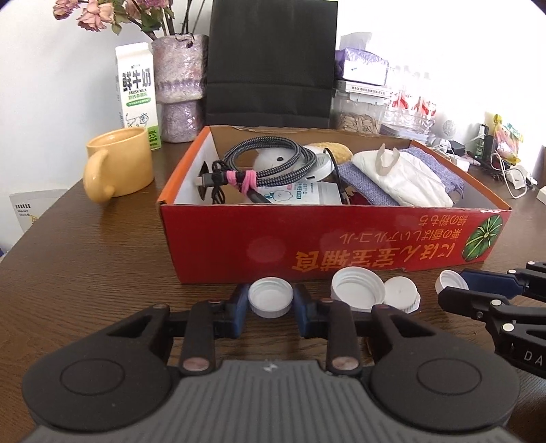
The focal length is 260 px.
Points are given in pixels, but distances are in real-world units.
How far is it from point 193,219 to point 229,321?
0.256ft

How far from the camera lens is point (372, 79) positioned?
42.3 centimetres

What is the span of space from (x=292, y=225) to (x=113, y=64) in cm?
68.2

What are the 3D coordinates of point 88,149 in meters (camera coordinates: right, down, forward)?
(-0.243, -0.103, 0.263)

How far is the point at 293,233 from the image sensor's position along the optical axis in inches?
6.44

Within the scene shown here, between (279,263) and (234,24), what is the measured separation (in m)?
0.479

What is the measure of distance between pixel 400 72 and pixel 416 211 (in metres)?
0.554

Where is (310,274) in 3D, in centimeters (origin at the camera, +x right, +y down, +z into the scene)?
(2.9, 3.6, 19.0)

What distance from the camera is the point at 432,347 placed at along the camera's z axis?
0.058 metres

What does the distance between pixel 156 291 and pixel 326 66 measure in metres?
0.483

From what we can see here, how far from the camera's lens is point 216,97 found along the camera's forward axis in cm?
46.4

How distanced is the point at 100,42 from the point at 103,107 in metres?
0.196

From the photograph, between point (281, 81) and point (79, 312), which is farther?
point (281, 81)

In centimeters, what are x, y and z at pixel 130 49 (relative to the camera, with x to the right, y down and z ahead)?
(-27.7, -34.9, 35.1)

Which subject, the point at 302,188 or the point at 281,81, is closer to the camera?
the point at 302,188

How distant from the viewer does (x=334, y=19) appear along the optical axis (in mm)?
363

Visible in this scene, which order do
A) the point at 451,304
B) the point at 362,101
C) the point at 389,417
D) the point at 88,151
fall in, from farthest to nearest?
the point at 362,101 > the point at 88,151 > the point at 451,304 > the point at 389,417

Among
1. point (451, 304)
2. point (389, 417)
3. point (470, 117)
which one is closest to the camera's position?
point (389, 417)

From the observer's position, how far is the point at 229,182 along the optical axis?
0.211m

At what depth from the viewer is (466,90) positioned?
519mm

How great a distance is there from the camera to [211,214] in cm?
15.0

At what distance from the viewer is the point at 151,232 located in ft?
0.798

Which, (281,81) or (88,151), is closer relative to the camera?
(88,151)
